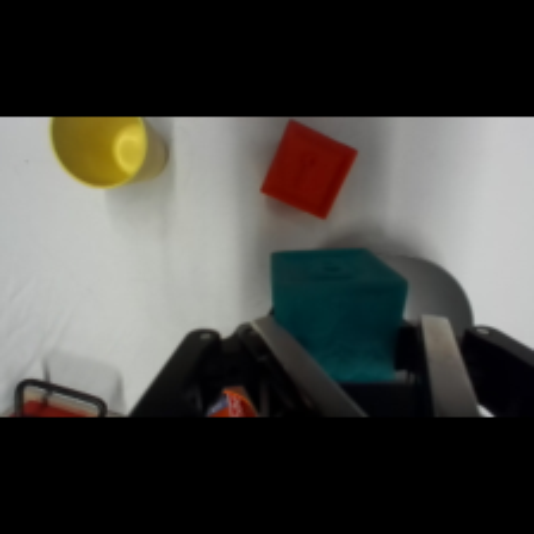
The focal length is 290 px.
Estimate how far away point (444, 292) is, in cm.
29.5
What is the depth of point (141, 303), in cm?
34.6
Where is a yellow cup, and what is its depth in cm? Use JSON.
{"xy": [101, 148], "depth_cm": 28.9}
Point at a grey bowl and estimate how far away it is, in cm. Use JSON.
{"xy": [435, 287], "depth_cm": 30.1}
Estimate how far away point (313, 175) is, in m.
0.212
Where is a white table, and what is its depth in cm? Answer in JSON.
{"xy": [179, 263], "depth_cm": 33.5}
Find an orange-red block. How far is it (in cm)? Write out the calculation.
Position in the image: (308, 168)
Opposite edges: (275, 155), (340, 186)
Span in pixels = √((340 − 275)² + (186 − 155)²) = 72 px
Actual span ≈ 5.3 cm
Depth = focal length × actual span ÷ span in pixels = 290 × 5.3 ÷ 72 = 21.3 cm
